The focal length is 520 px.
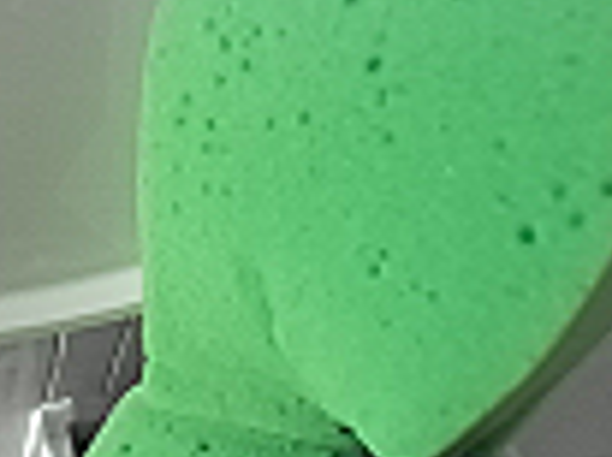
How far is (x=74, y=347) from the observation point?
2.273ft

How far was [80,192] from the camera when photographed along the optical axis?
215mm

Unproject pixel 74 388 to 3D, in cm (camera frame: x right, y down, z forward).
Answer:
(-33.1, 23.0, 74.6)

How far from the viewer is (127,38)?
19.0 cm

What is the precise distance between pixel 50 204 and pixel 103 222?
0.022m

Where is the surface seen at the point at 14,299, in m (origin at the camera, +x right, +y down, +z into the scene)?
(-0.125, 0.031, 0.224)

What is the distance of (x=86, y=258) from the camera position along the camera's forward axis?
22.9 centimetres

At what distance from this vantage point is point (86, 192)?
216 mm

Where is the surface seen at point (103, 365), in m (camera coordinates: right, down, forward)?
(-0.286, 0.194, 0.741)

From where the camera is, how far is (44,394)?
72.7 cm

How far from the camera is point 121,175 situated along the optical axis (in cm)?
21.7

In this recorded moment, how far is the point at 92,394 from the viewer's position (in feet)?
2.537

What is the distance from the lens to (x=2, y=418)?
2.363 ft
